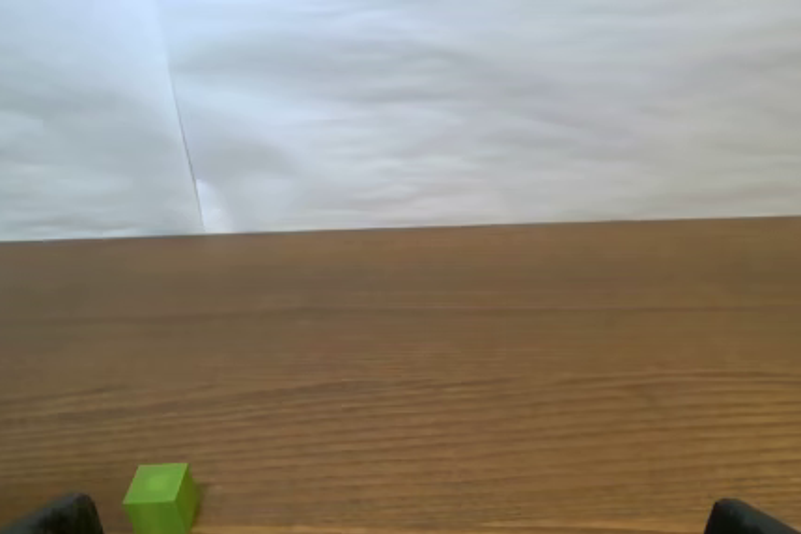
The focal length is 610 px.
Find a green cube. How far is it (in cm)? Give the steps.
Position in the image: (163, 493)
Opposite edges: (124, 500), (198, 500)
Size in pixels = 198 − 124 = 74 px
Actual size ≈ 3.7 cm
Depth = focal length × actual size ÷ size in pixels = 610 × 3.7 ÷ 74 = 30.5 cm
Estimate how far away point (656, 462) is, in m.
0.344
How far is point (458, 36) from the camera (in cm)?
53.8
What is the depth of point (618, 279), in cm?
52.4
